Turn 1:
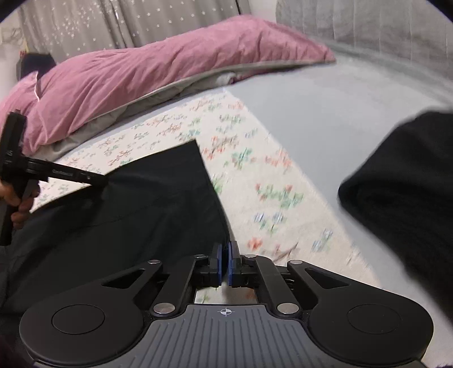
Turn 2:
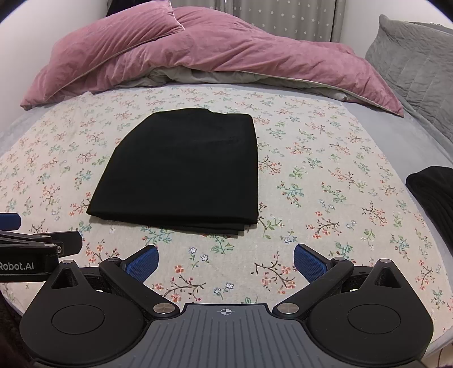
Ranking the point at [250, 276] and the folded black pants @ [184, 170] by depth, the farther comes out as the folded black pants @ [184, 170].
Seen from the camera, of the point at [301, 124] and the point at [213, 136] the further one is the point at [301, 124].
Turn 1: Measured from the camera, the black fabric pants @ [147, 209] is 21.3 centimetres away.
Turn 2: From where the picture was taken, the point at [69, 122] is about 48.1 centimetres away.
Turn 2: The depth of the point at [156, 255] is 12.2 centimetres.
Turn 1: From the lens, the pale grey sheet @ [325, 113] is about 30.5 centimetres away.
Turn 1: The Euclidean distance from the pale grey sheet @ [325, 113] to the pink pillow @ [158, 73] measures 43.1 centimetres.
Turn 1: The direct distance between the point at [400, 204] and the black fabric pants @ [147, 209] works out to 23.5 centimetres.
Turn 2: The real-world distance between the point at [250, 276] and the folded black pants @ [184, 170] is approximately 18.3 centimetres.
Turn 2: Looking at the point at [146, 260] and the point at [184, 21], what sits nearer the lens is the point at [146, 260].
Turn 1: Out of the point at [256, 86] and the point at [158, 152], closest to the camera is the point at [158, 152].
